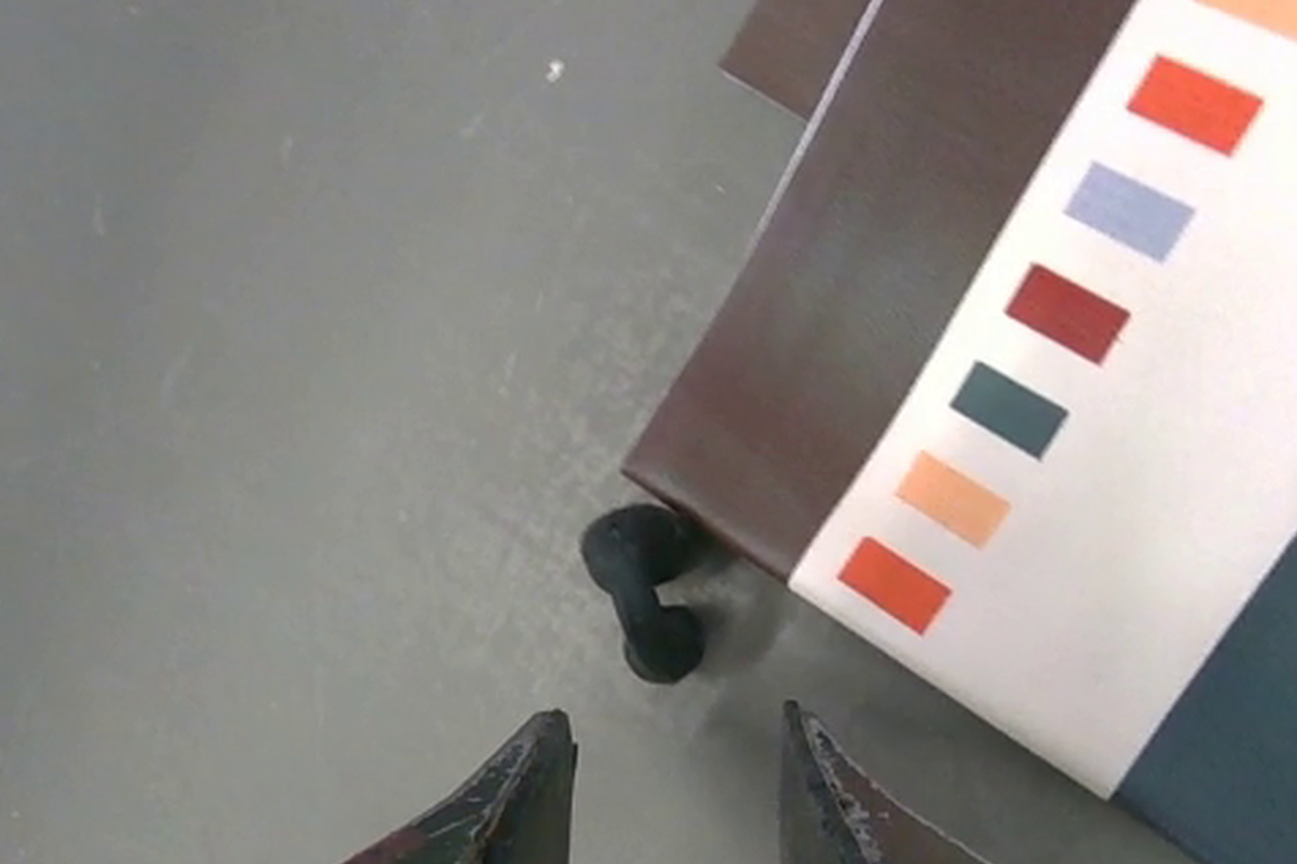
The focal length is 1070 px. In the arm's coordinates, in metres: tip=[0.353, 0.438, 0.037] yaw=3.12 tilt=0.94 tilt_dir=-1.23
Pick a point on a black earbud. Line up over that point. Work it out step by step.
Black earbud: at (644, 546)
Spot straight below the gripper: (722, 720)
Gap right in the image ≈ -0.008 m
Gap up in the image ≈ 0.027 m
Image right, in the arm's axes = (cos(yaw), sin(yaw)) = (cos(3.12), sin(3.12)) = (-1.000, 0.022)
Image up, in the arm's axes = (-sin(yaw), cos(yaw)) = (-0.022, -1.000)
Move = gap right * image right + gap up * image up = -0.008 * (-1.000, 0.022) + 0.027 * (-0.022, -1.000) = (0.007, -0.027) m
New position = tip + move = (0.353, 0.438) + (0.007, -0.027) = (0.360, 0.411) m
Distance to move = sqrt(0.007^2 + (-0.027)^2) = 0.028 m
Lined up already (within 0.02 m)? 0.028 >= 0.02, so no
